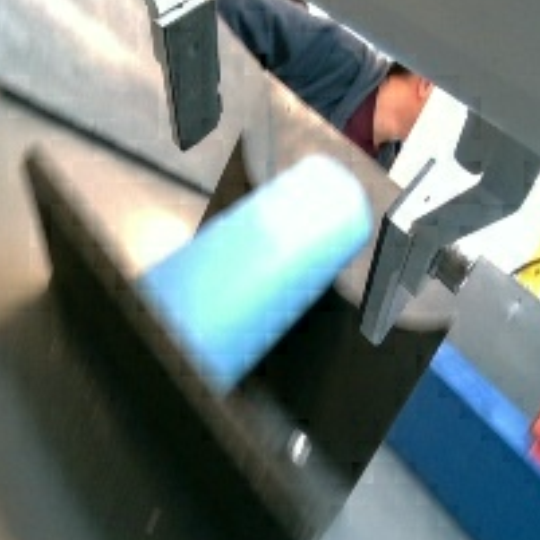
Of pixel 122,468 and pixel 460,423, the one in front from the camera's view is pixel 122,468.
Of pixel 261,49 and pixel 221,84, the one in front from the camera's view is pixel 221,84.
Of pixel 304,122 and pixel 73,267, the one in front from the camera's view is pixel 73,267.
As far as I can tell, pixel 304,350 is 191 millimetres from the camera.
